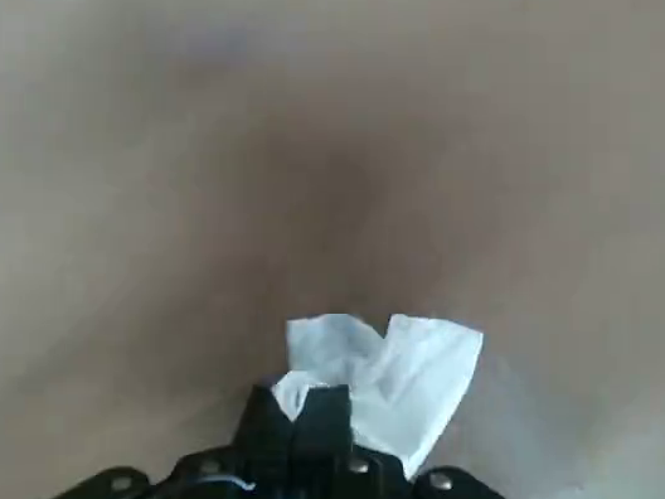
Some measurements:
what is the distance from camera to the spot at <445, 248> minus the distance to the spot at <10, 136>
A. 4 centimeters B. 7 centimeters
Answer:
A
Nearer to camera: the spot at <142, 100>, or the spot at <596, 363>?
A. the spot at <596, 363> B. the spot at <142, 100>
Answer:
B
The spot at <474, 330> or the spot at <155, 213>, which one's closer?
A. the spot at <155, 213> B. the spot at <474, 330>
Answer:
A
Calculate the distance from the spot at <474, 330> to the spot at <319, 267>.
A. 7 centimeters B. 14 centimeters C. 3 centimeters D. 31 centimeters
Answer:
A
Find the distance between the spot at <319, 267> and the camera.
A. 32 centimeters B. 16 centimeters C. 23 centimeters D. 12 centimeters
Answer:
B
